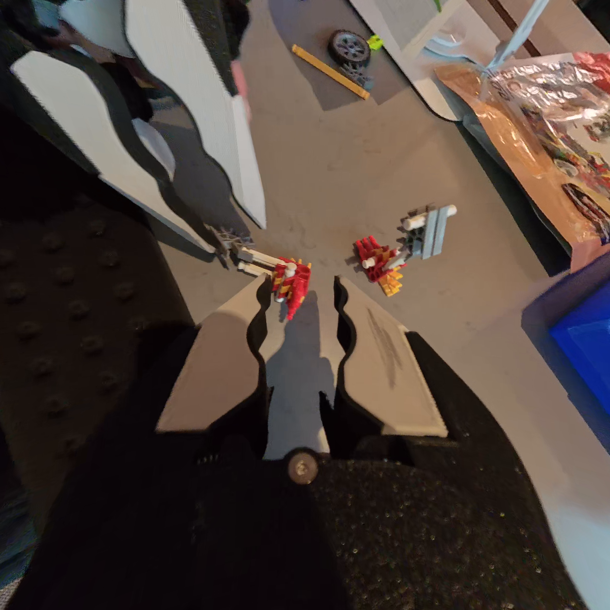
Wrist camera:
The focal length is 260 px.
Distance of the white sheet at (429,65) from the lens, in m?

It's about 0.282m away.

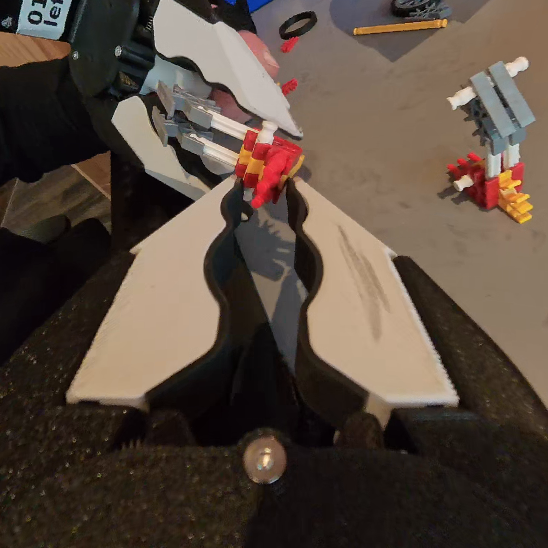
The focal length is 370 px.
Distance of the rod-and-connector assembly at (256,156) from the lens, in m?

It's about 0.138m away.

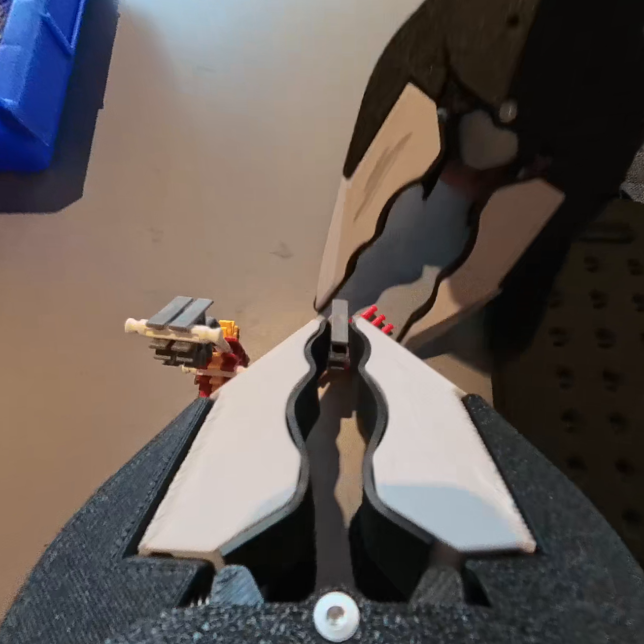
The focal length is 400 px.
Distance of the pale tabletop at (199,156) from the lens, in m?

It's about 0.260m away.

